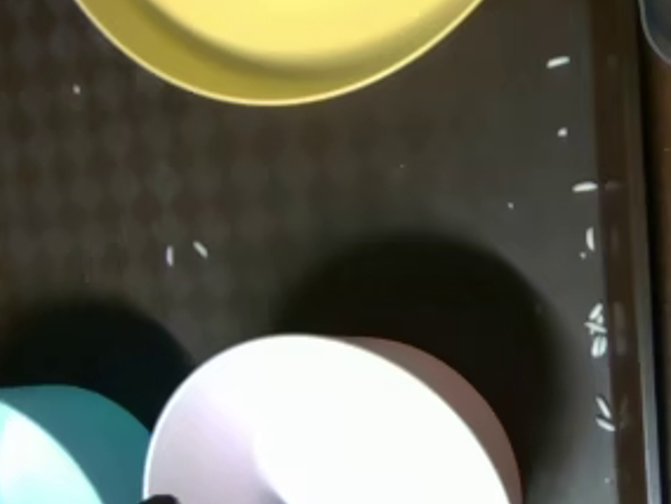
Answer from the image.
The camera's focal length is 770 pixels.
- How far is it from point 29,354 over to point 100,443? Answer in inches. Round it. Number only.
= 3
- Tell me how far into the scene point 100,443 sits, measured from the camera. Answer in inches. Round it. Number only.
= 11
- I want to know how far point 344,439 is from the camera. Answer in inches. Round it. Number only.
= 10
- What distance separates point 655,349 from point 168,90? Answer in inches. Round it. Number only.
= 7
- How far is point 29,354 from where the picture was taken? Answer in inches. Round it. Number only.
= 13
